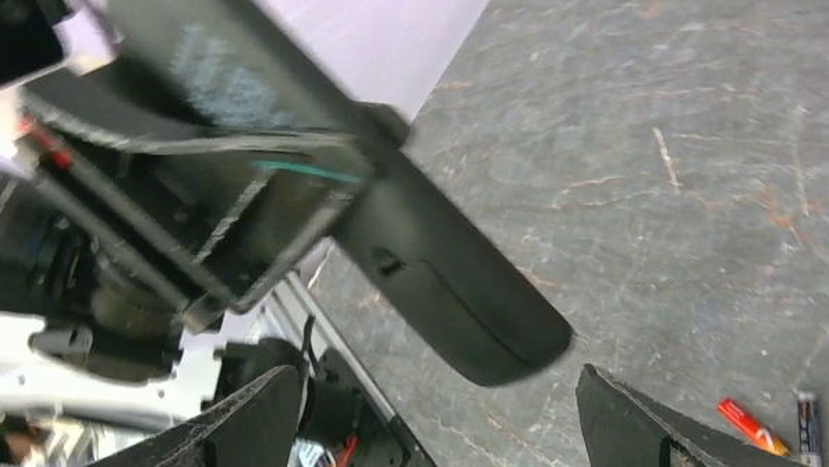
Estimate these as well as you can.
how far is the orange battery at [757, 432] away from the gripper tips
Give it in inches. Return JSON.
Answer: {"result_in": 9.5}
